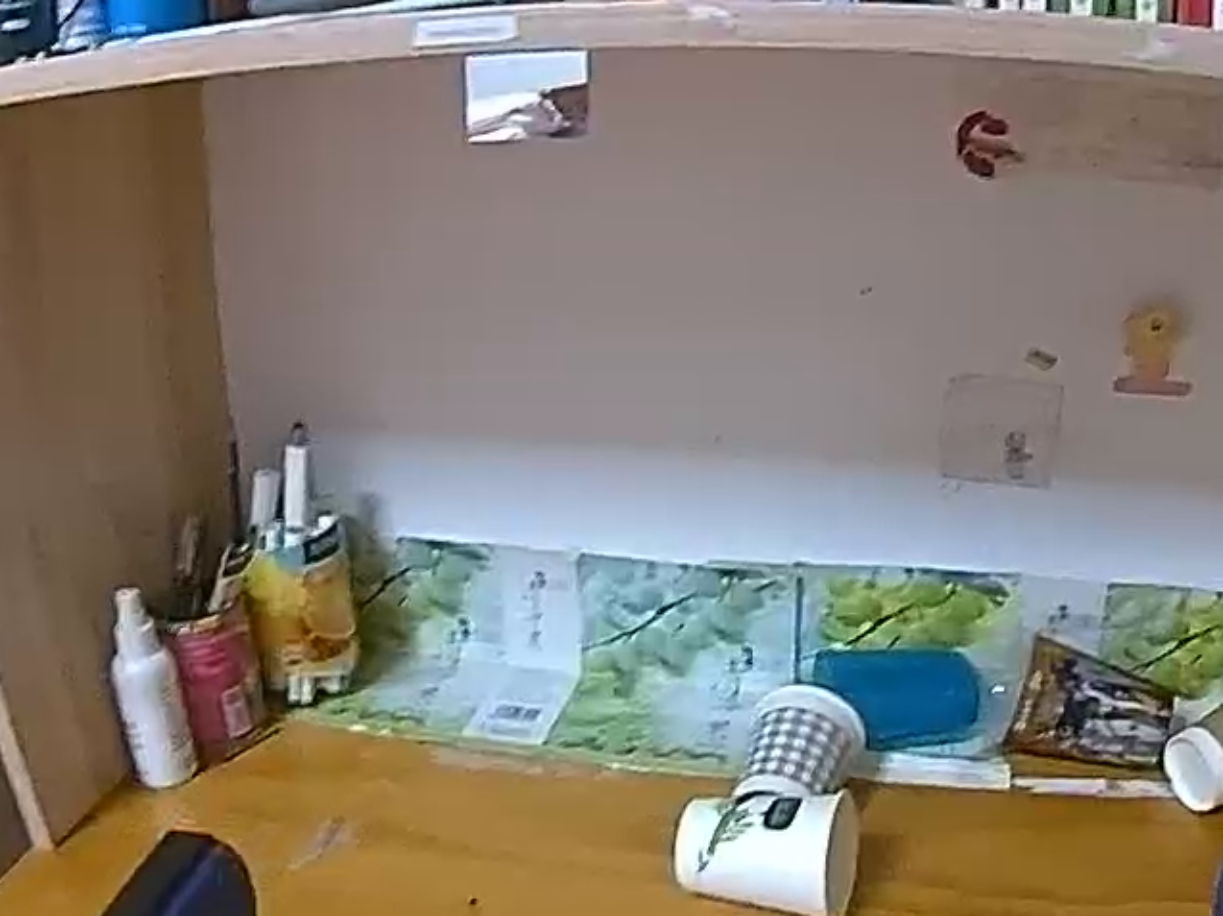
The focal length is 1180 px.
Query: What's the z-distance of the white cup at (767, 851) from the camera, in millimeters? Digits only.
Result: 583
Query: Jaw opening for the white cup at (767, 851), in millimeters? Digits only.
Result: 62
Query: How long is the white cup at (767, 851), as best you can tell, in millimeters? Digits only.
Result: 95
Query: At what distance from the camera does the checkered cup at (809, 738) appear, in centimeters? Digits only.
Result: 67.0
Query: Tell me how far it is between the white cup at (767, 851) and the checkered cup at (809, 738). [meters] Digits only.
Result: 0.101
